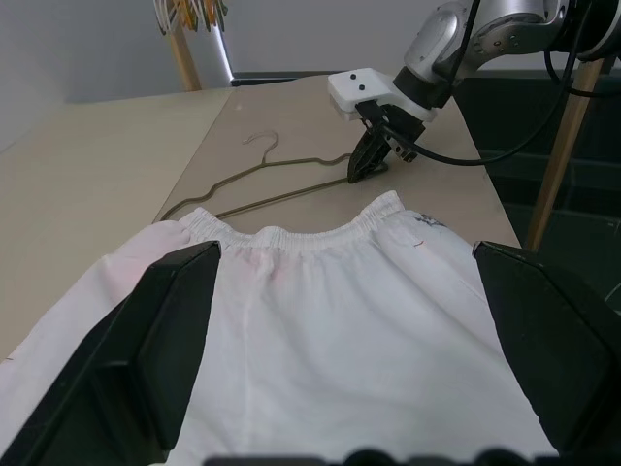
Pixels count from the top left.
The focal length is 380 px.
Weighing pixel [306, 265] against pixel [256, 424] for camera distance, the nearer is pixel [256, 424].
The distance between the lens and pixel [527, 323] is 8.0 centimeters.
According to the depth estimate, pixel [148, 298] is 7.0 centimeters from the camera.
